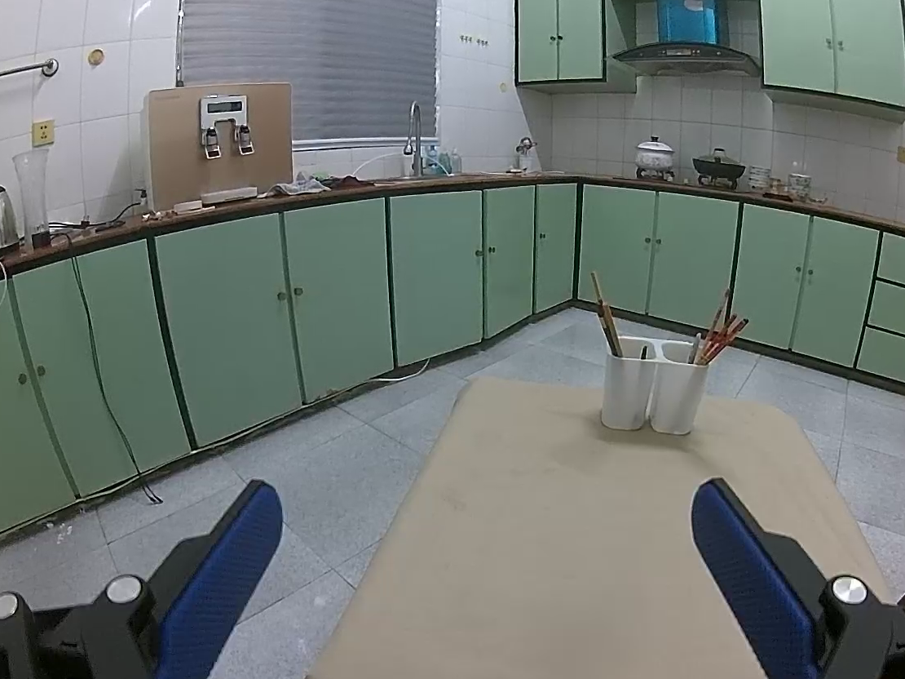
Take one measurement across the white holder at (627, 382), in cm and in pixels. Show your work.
Real size ≈ 13.9 cm
Edge pixels: (623, 429), (634, 337)
Apparent size = √((634 - 623)² + (429 - 337)²) = 93 px
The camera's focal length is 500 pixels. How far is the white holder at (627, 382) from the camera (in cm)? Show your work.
Depth = focal length × real size / apparent size = 500 × 13.9 / 93 = 74.7 cm
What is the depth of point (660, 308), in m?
2.650
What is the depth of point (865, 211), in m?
2.137
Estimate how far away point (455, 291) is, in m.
2.160
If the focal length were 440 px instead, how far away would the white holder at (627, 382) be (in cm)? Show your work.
Depth = focal length × real size / apparent size = 440 × 13.9 / 93 = 65.8 cm
